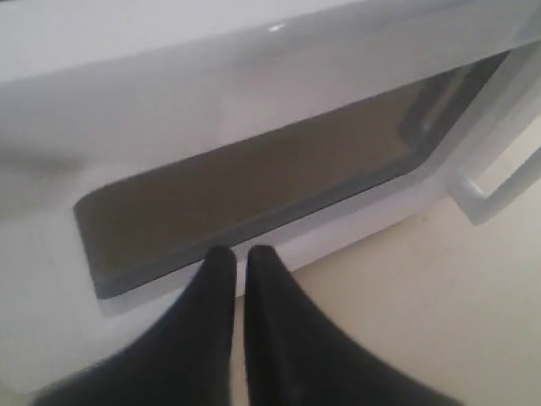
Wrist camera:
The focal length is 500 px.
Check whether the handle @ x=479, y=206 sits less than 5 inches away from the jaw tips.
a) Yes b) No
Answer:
b)
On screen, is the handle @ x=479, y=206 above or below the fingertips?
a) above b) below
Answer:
a)
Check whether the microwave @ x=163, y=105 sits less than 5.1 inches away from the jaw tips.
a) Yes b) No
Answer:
a)
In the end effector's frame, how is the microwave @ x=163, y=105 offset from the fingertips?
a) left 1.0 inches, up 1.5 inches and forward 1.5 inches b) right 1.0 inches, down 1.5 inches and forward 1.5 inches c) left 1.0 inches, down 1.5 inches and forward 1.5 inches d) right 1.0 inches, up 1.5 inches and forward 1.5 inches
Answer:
a)
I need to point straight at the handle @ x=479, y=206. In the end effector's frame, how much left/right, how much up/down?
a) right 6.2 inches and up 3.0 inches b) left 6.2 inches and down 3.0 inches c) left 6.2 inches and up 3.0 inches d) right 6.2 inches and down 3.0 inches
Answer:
d)
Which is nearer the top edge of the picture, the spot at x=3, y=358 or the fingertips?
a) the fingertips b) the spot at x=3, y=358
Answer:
a)
